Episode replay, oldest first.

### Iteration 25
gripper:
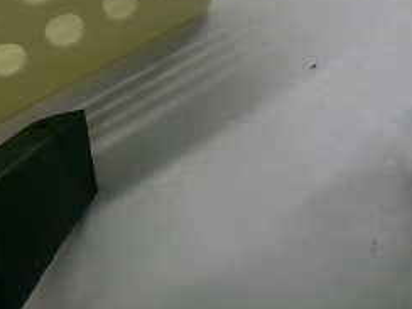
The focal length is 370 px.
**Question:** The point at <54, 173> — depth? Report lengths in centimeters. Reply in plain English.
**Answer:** The photo places the point at <54, 173> at a depth of 7.6 centimetres.

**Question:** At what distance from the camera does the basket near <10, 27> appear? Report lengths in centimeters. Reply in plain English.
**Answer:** The basket near <10, 27> lies at roughly 8.2 centimetres from the camera.

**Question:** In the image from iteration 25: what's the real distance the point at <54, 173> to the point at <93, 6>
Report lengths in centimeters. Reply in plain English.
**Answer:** From the point at <54, 173> to the point at <93, 6> it is 4.1 centimetres.


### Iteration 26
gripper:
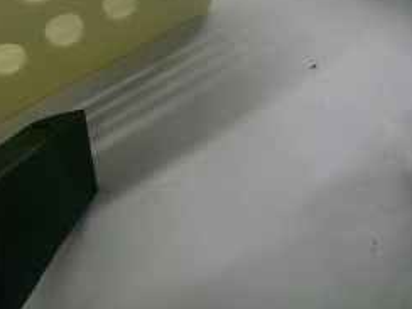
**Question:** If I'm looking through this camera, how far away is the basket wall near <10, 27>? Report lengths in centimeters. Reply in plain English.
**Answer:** The basket wall near <10, 27> sits 8.2 centimetres from the camera.


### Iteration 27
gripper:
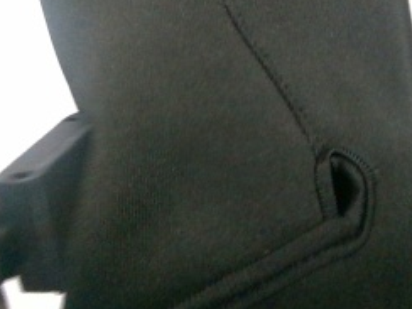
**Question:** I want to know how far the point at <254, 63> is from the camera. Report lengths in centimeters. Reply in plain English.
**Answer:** The z-distance from the camera to the point at <254, 63> is 7.6 centimetres.

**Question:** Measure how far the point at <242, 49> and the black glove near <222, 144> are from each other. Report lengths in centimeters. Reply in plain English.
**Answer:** Measured in 3D, the distance from the point at <242, 49> to the black glove near <222, 144> is 2.1 centimetres.


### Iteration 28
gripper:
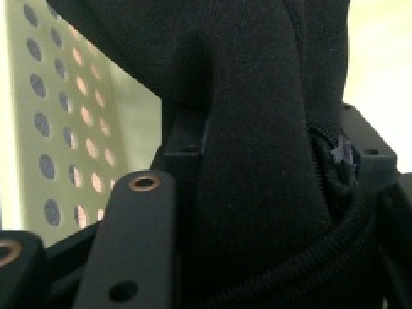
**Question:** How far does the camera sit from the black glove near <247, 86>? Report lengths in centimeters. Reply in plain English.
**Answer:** Along the camera's viewing axis, the black glove near <247, 86> is 8.2 centimetres out.

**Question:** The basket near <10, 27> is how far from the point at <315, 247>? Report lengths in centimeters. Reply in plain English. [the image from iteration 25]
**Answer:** The Euclidean distance from the point at <315, 247> to the basket near <10, 27> measures 8.6 centimetres.

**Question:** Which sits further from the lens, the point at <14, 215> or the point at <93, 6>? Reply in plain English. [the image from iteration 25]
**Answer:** Of the point at <93, 6> and the point at <14, 215>, the more remote from the camera is the point at <93, 6>.

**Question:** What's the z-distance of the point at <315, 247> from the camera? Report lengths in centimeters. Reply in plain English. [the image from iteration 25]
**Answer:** Along the camera's viewing axis, the point at <315, 247> is 8.9 centimetres out.

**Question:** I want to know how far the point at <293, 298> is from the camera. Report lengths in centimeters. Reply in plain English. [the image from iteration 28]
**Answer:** The point at <293, 298> appears at a camera distance of 7.1 centimetres.

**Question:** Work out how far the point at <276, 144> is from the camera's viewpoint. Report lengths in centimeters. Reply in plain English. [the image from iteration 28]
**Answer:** Seen from the camera, the point at <276, 144> lies at a depth of 7.8 centimetres.

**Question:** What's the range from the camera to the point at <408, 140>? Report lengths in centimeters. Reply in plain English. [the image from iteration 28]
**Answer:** Seen from the camera, the point at <408, 140> lies at a depth of 16.4 centimetres.

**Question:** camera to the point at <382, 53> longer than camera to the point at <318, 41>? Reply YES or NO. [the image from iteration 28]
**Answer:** YES

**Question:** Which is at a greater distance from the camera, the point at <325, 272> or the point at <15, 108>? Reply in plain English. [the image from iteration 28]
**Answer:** Of the point at <325, 272> and the point at <15, 108>, the one sitting further away is the point at <15, 108>.

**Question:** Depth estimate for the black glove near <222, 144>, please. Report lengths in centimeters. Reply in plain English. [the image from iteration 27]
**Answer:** The range from the camera to the black glove near <222, 144> is 7.3 centimetres.

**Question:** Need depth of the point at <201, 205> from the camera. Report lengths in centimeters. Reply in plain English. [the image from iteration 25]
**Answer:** Measured from the camera, the point at <201, 205> is 9.5 centimetres away.

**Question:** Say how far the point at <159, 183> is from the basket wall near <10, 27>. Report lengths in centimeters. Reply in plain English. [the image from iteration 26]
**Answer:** Measured point to point, the point at <159, 183> and the basket wall near <10, 27> are 4.9 centimetres apart.

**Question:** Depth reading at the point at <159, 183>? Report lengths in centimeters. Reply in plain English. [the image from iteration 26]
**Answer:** Seen from the camera, the point at <159, 183> lies at a depth of 9.8 centimetres.

